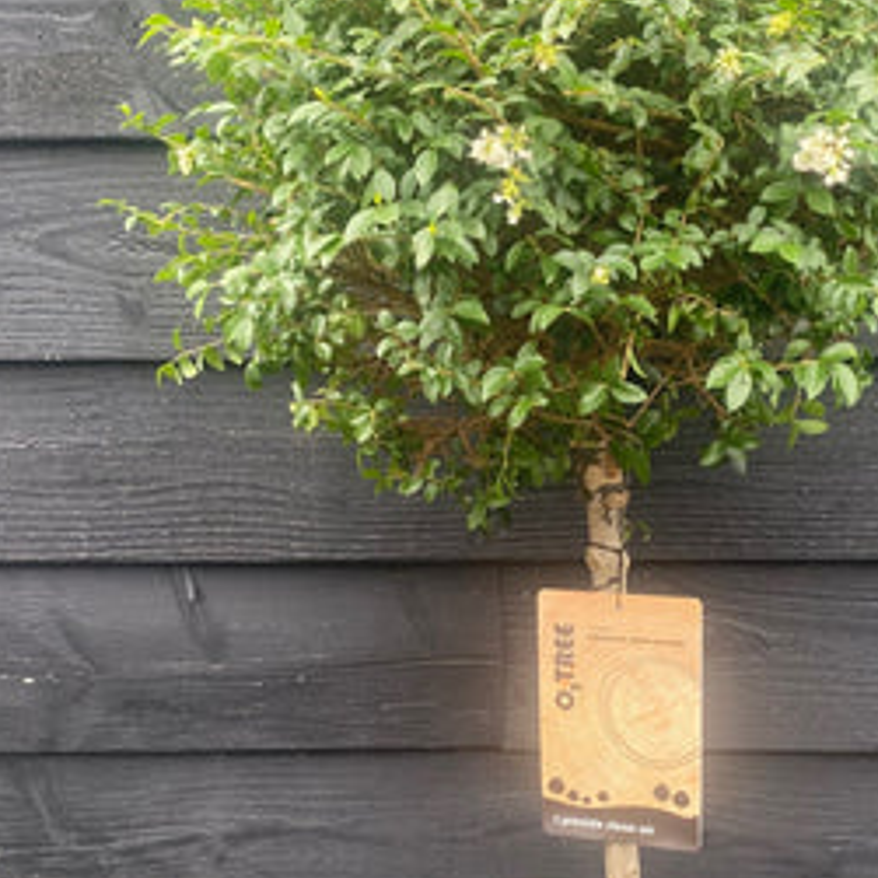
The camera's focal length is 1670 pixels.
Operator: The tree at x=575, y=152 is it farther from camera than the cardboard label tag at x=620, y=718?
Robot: no
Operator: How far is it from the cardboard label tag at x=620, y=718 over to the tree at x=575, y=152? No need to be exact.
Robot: about 35 cm
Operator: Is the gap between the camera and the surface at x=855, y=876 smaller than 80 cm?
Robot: no
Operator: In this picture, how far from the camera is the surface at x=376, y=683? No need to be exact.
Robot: about 137 cm
